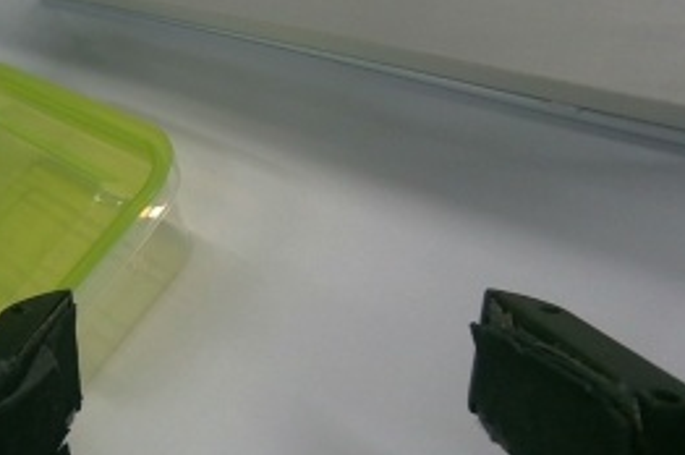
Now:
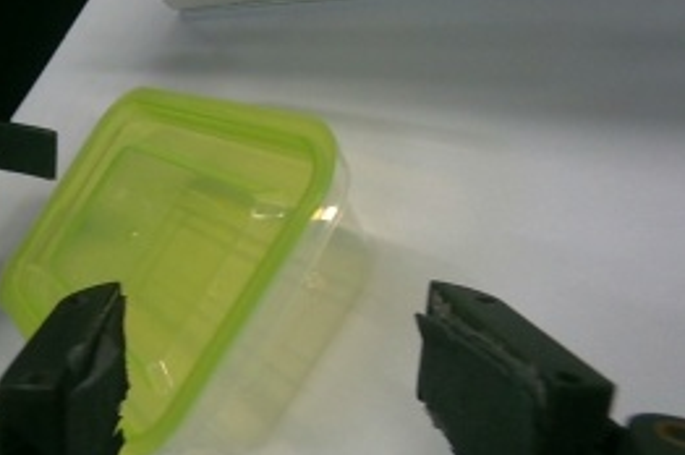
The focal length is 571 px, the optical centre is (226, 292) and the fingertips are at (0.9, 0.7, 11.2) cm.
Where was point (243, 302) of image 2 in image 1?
[78, 269]
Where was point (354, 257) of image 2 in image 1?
[174, 247]
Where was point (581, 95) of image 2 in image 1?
[355, 153]
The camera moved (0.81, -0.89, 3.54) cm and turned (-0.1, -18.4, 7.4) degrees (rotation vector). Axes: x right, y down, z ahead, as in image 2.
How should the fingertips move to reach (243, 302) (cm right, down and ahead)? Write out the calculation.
In image 1: (78, 269)
Lens distortion: small
Corrected for the turn = (78, 269) rotated by (0.1, 18.4, -7.4) degrees = (262, 276)
Parallax in y = 276 - 302 = -26 px
Pixels from centre = 276 - 292 = -16 px
Depth = (focal length · move down - pixels from centre · move ahead) / parallax = (571 · (-0.89) - (-16) · 3.54) / (-26) = (-508.19 - (-56.64)) / (-26) = -451.55 / (-26) = 17.4 cm
Right of the camera = (x - centre x) · depth / focal length = (243 - 226) · 17.4 / 571 = 0.5 cm
Down from the camera = (y - centre y) · depth / focal length = (302 - 292) · 17.4 / 571 = 0.3 cm
From the fingertips = (right, down, depth) - fingertips = (0.5, 0.3, 17.4) - (0.9, 0.7, 11.2) = (-0.4, -0.4, 6.2) cm
Would the fingertips close on that exact spot? no
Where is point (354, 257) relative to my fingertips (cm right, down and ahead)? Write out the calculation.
In image 1: (174, 247)
Lens distortion: small
Corrected for the turn = (174, 247) rotated by (0.1, 18.4, -7.4) degrees = (354, 240)
Parallax in y = 240 - 257 = -17 px
Pixels from centre = 240 - 292 = -52 px
Depth = (focal length · move down - pixels from centre · move ahead) / parallax = (571 · (-0.89) - (-52) · 3.54) / (-17) = (-508.19 - (-184.08)) / (-17) = -324.11 / (-17) = 19.1 cm
Right of the camera = (x - centre x) · depth / focal length = (354 - 226) · 19.1 / 571 = 4.3 cm
Down from the camera = (y - centre y) · depth / focal length = (257 - 292) · 19.1 / 571 = -1.2 cm
From the fingertips = (right, down, depth) - fingertips = (4.3, -1.2, 19.1) - (0.9, 0.7, 11.2) = (3.4, -1.9, 7.9) cm
Would the fingertips close on that exact spot? no
